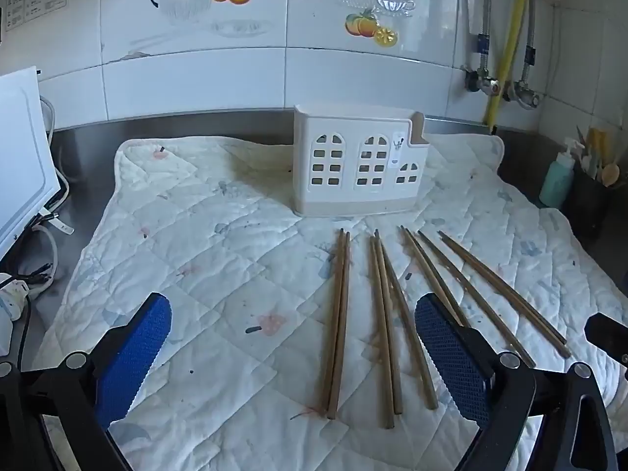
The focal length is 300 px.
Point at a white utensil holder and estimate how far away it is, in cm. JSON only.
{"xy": [359, 160], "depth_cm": 38.4}
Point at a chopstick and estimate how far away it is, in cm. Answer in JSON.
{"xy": [444, 260], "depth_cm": 33.6}
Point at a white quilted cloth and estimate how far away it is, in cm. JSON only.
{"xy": [223, 435], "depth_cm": 16.7}
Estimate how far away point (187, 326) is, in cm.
24.9
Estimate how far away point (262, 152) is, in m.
0.499
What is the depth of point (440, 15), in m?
0.439
